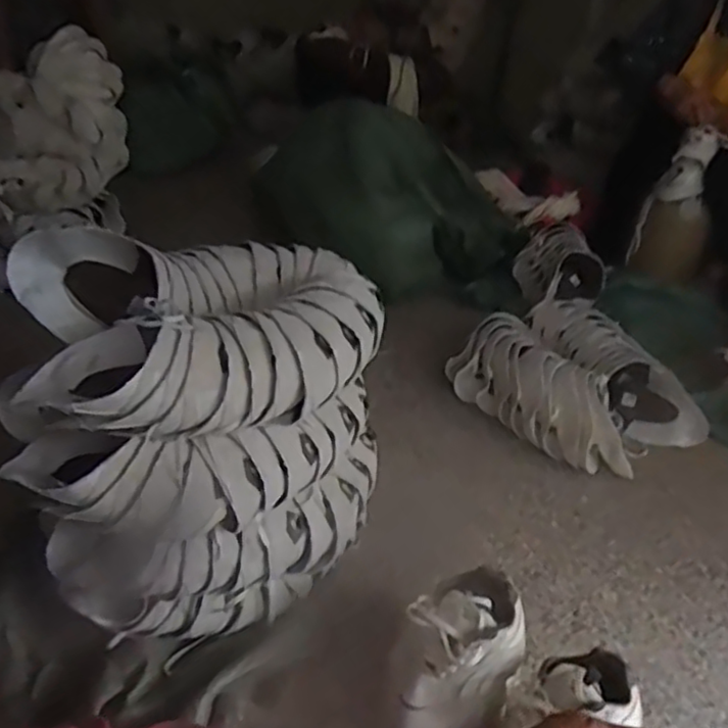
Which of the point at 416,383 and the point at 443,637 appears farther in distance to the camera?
the point at 416,383

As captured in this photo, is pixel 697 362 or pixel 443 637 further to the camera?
pixel 697 362

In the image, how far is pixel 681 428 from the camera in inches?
54.27

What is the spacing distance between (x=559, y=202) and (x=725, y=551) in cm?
119.4

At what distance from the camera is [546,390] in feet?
4.434

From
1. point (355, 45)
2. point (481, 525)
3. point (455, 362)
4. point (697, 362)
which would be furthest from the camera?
point (355, 45)

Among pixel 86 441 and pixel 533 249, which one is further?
pixel 533 249

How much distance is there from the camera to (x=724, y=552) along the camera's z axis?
1.174 m

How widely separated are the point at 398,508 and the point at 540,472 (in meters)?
0.295

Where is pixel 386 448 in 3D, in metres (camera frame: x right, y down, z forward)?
(0.045, 0.170, 1.356)

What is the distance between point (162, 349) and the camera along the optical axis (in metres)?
0.745

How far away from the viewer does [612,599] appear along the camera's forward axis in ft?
3.562

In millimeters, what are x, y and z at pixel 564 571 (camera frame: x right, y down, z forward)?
(336, 348, 1128)

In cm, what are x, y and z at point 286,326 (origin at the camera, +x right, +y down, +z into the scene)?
(-9.3, -4.5, 81.7)

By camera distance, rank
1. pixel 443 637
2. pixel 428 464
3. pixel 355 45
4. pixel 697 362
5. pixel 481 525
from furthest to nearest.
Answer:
pixel 355 45, pixel 697 362, pixel 428 464, pixel 481 525, pixel 443 637

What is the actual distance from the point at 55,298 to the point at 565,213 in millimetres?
1565

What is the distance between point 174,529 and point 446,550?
1.696ft

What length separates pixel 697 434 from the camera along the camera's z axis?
136.3 centimetres

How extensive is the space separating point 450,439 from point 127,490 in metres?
0.749

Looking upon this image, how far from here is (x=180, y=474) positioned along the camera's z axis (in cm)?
82.8

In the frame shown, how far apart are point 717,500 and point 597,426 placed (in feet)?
0.839

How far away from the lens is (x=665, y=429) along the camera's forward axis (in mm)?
1391

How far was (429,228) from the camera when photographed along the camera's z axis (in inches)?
69.12
